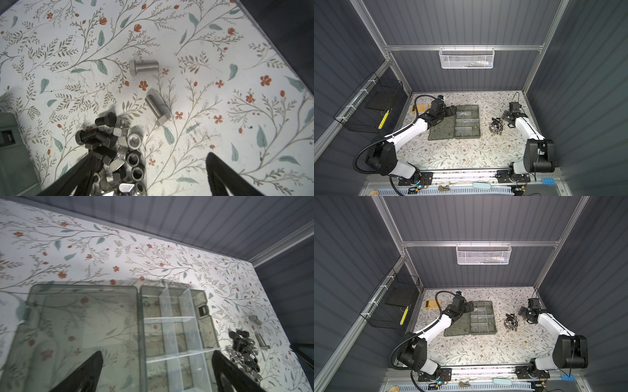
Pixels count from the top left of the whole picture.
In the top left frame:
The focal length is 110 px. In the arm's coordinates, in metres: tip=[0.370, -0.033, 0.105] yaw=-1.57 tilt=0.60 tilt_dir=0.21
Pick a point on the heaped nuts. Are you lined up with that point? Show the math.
Heaped nuts: at (134, 141)
Going straight down, the gripper lands at: (158, 134)
Error right in the picture ≈ -0.040 m
Error up in the picture ≈ -0.010 m
Picture right, in the arm's axes = (cos(yaw), sin(yaw)) = (cos(-1.57), sin(-1.57)) = (0.001, -1.000)
Picture up, in the arm's axes = (-sin(yaw), cos(yaw)) = (1.000, 0.001)
Move = error right × picture right + error up × picture up = -0.040 × (0.001, -1.000) + (-0.010) × (1.000, 0.001) = (-0.010, 0.040) m
Goal = tip + move = (0.370, -0.033) + (-0.010, 0.040) = (0.360, 0.007) m
Length of the move = √((-0.010)² + 0.040²) = 0.041 m
Lined up (within 0.02 m)? 0.041 ≥ 0.02, so no
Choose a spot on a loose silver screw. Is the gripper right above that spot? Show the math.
Loose silver screw: at (157, 110)
Going straight down, the gripper lands at: (158, 134)
Error right in the picture ≈ 0.000 m
Error up in the picture ≈ 0.038 m
Picture right, in the arm's axes = (cos(yaw), sin(yaw)) = (cos(-1.57), sin(-1.57)) = (0.001, -1.000)
Picture up, in the arm's axes = (-sin(yaw), cos(yaw)) = (1.000, 0.001)
Move = error right × picture right + error up × picture up = 0.000 × (0.001, -1.000) + 0.038 × (1.000, 0.001) = (0.038, 0.000) m
Goal = tip + move = (0.370, -0.033) + (0.038, 0.000) = (0.408, -0.033) m
Length of the move = √(0.038² + 0.000²) = 0.038 m
Lined up (within 0.02 m)? 0.038 ≥ 0.02, so no
